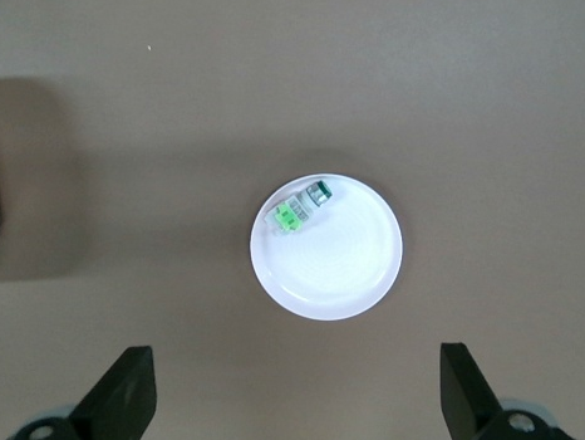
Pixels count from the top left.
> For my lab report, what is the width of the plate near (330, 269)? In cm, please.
18.5
